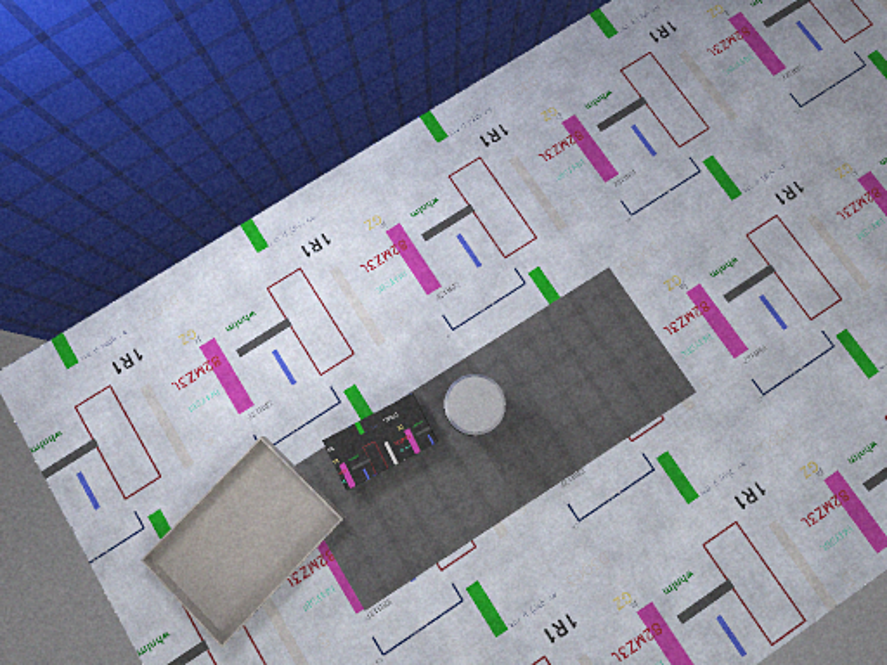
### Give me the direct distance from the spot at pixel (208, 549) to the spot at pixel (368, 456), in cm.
24.9 cm.

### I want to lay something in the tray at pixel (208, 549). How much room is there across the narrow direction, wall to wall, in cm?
14.9 cm.

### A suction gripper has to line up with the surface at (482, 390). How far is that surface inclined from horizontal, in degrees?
1°.

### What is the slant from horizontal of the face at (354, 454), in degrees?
0°.

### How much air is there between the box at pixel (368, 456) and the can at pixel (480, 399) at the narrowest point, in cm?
2.5 cm.

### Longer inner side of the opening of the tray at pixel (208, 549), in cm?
21.2 cm.

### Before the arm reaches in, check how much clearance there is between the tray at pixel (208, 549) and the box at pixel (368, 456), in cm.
3.0 cm.

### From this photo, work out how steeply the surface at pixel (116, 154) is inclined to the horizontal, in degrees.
90°.

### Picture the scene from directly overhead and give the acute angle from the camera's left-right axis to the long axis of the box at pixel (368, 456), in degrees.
28°.

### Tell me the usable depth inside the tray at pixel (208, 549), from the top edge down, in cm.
2.2 cm.

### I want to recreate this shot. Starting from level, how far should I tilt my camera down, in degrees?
81°.

